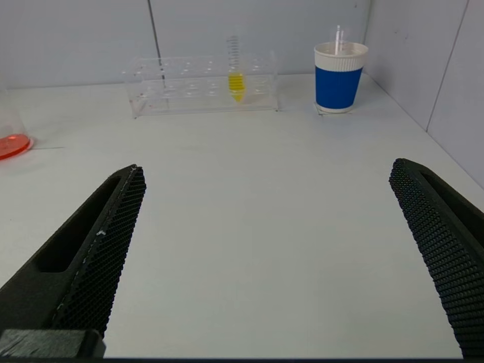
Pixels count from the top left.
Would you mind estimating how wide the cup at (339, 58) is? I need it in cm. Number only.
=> 6
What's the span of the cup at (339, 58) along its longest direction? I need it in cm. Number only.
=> 11
